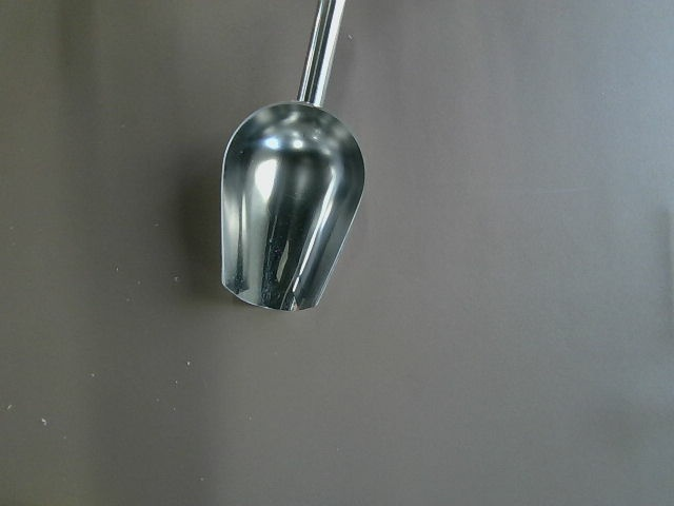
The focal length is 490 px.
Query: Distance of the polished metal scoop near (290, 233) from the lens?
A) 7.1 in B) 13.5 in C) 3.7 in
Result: B) 13.5 in
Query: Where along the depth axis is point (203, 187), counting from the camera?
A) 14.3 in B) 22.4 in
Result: A) 14.3 in
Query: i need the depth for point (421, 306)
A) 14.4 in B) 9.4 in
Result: A) 14.4 in
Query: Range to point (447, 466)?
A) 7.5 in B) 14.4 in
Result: B) 14.4 in
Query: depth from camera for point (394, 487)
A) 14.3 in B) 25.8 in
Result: A) 14.3 in
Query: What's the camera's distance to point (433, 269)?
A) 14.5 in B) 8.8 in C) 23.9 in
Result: A) 14.5 in
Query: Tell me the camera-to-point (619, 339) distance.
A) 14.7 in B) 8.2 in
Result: A) 14.7 in
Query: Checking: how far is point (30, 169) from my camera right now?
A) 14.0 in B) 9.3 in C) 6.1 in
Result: A) 14.0 in
